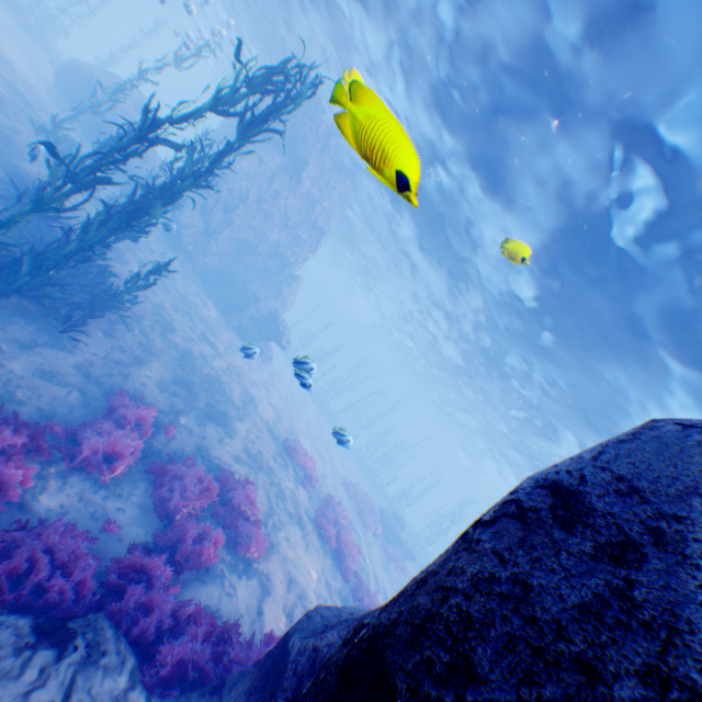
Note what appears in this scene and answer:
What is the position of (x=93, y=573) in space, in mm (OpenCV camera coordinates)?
(-3515, 3036, 4797)

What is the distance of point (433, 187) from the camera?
651 inches

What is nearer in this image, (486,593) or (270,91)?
(486,593)

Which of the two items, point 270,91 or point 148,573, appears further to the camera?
point 270,91

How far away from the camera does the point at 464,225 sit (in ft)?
53.3

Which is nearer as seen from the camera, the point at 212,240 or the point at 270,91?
the point at 270,91

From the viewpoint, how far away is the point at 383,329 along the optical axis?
4978 cm

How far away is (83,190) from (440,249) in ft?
54.3

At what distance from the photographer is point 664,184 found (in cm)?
811

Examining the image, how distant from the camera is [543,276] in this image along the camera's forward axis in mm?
13633

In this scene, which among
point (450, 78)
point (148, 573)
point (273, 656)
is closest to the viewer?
point (273, 656)

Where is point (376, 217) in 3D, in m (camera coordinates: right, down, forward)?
(1.87, -9.67, 25.47)

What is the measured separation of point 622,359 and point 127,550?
15352 mm

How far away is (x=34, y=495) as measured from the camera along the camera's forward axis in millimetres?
5926

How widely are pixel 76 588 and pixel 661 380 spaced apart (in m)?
15.7

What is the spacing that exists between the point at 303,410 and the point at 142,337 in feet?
58.1

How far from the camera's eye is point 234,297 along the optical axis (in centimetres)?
2344

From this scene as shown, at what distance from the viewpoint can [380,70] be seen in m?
14.8

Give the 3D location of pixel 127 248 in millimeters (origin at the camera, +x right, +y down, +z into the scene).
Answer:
(-9022, -4145, 14188)

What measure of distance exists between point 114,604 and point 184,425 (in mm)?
6003

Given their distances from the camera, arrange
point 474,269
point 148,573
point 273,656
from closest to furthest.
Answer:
1. point 273,656
2. point 148,573
3. point 474,269

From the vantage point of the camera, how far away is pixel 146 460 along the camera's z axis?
8414mm

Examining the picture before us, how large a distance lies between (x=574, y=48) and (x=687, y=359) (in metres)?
8.90
